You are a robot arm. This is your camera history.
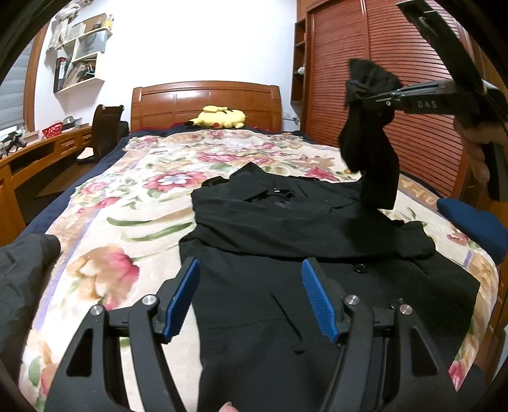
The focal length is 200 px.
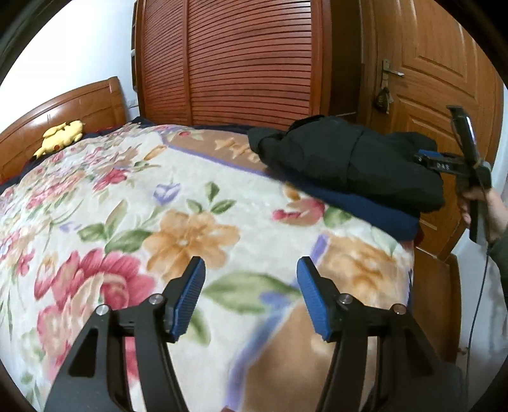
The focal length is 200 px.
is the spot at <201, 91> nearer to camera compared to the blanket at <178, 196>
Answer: no
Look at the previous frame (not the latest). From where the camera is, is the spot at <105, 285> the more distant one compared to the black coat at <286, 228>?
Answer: no
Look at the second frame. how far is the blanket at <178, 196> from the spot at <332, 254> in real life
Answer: 33.1 centimetres
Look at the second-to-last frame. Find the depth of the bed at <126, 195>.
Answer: 48.0 centimetres
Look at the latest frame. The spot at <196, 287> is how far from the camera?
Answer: 9.5 centimetres
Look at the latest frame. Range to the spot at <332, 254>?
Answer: 25.5 centimetres
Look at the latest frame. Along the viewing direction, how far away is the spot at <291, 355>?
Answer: 15.5 centimetres
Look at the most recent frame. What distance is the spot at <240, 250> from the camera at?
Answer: 28.8 centimetres
